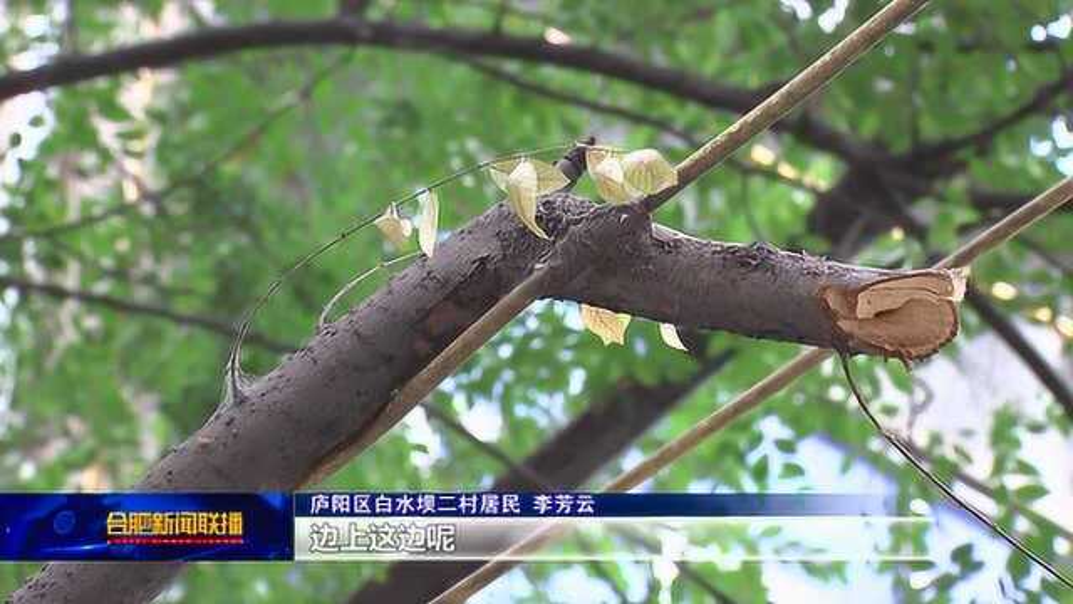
(1) Depth to the yellow leaf located at x=523, y=195, please. Report lengths in meters. Roughly is fine.
Solution: around 1.5m
(2) Estimate the camera's range to pixel x=480, y=291. Report lengths in meters. Roughly is fine.
Solution: around 1.6m
(3) From this vantage point, how far off is the cut branch end? Report lengths in meters. Roughly is fine.
Solution: around 1.5m
(4) depth of pixel x=802, y=326
Report lengths in meters. Roughly is fine.
Solution: around 1.5m
(5) how about pixel x=569, y=277, is it farther than 0.7m from the camera
Solution: yes
(6) Between pixel x=569, y=277 and the cut branch end located at x=899, y=312, how far is it? Report lengths in meters. Roughly is fine.
Solution: around 0.2m
(7) Please tell me the depth of pixel x=483, y=244 as seen from the camera. Report lengths in meters. Roughly is fine.
Solution: around 1.6m
